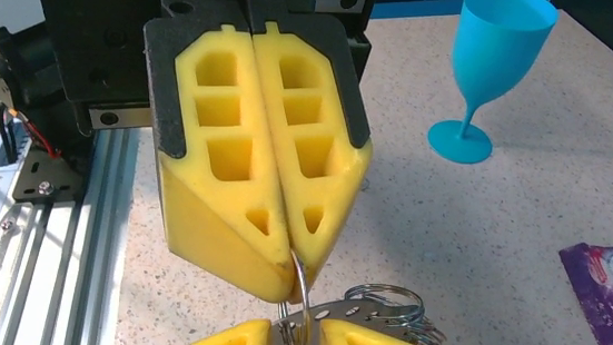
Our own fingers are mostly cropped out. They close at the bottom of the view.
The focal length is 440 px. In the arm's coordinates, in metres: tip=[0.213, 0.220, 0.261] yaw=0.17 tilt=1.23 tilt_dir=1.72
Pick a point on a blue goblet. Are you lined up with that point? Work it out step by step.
Blue goblet: pixel (494, 53)
Going straight down, the gripper lands: below the image
Offset right in the image ≈ 0.188 m
Offset up in the image ≈ 0.313 m
Image right, in the arm's axes = (cos(yaw), sin(yaw)) = (cos(0.17), sin(0.17)) = (0.986, 0.169)
Image up, in the arm's axes = (-sin(yaw), cos(yaw)) = (-0.169, 0.986)
Move = offset right × image right + offset up × image up = 0.188 × (0.986, 0.169) + 0.313 × (-0.169, 0.986) = (0.132, 0.340) m
Goal = tip + move = (0.213, 0.220) + (0.132, 0.340) = (0.345, 0.560) m
Distance to move = √(0.132² + 0.340²) = 0.365 m
Lined up (within 0.02 m)? 0.365 ≥ 0.02, so no
